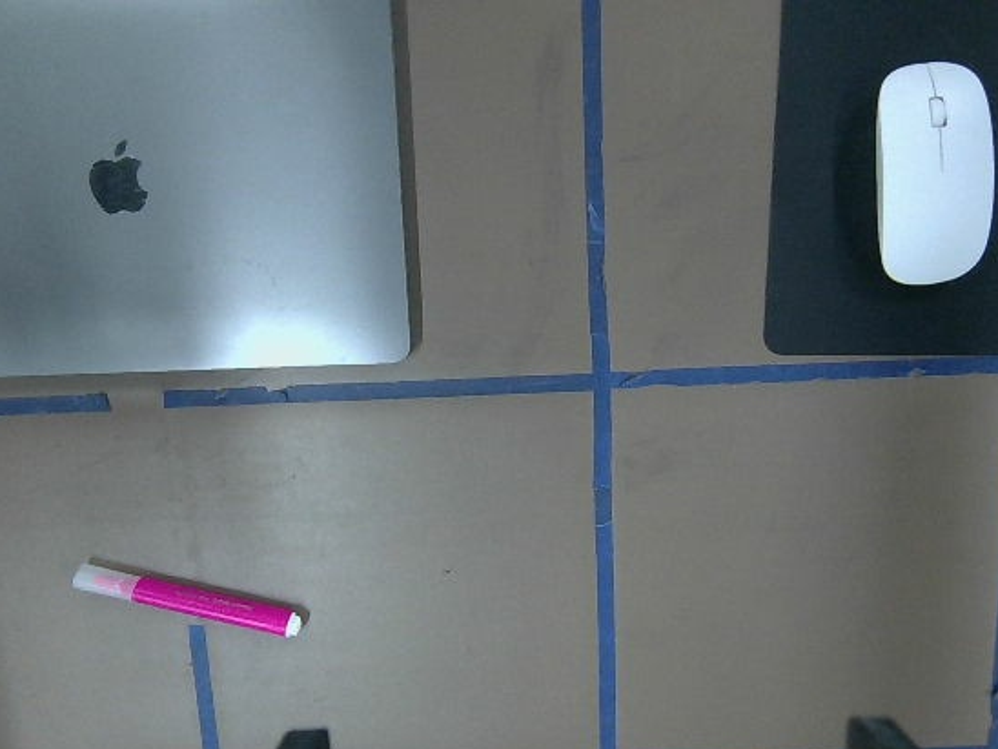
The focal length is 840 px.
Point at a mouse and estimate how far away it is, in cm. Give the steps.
Pixel: (935, 172)
Opposite edges: (936, 62), (936, 283)
Span in the image = 283 - 62 = 221 px
Actual span ≈ 11.3 cm
Distance = focal length · actual span / span in the image = 840 · 11.3 / 221 = 43.0 cm
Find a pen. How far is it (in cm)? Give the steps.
Pixel: (190, 596)
Opposite edges: (74, 572), (301, 625)
Span in the image = √((301 - 74)² + (625 - 572)²) = 233 px
Actual span ≈ 13.9 cm
Distance = focal length · actual span / span in the image = 840 · 13.9 / 233 = 50.1 cm
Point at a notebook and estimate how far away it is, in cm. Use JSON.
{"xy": [162, 184], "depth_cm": 45.3}
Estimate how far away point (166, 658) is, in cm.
51.2
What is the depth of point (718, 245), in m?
0.464
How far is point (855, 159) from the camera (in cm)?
45.6
